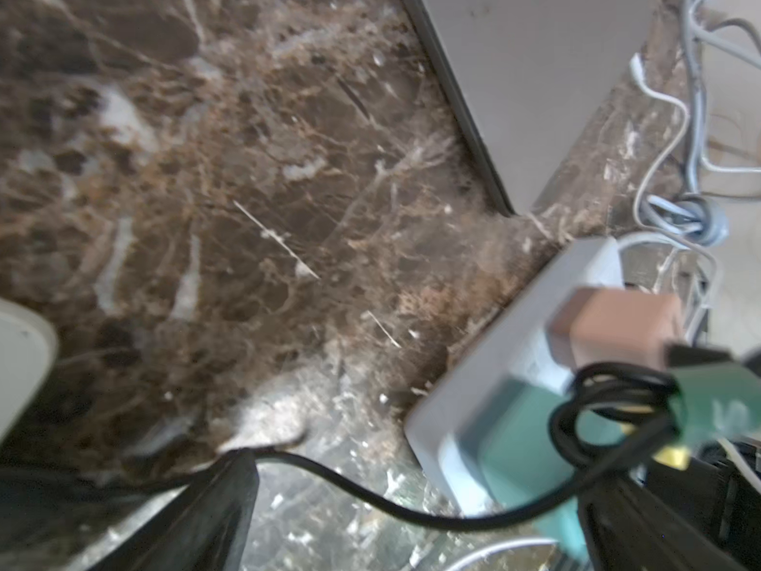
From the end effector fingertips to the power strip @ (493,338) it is 3.4 in.
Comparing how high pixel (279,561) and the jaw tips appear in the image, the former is lower.
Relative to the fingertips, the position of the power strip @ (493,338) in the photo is higher.
